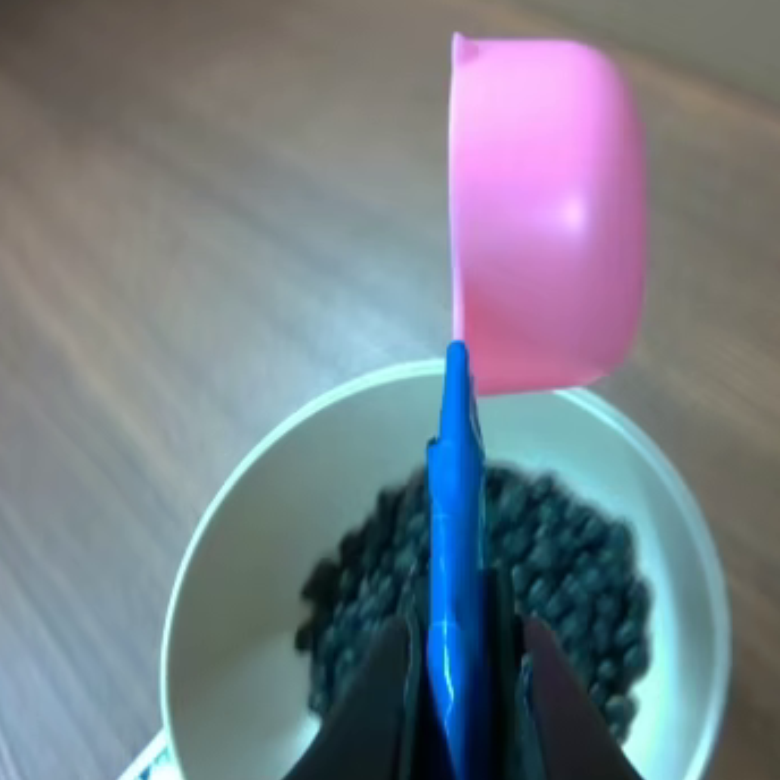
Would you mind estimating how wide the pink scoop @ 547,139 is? 3.5cm
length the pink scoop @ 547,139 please 6.8cm
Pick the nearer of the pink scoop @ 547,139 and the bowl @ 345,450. the pink scoop
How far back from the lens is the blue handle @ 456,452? 9.5cm
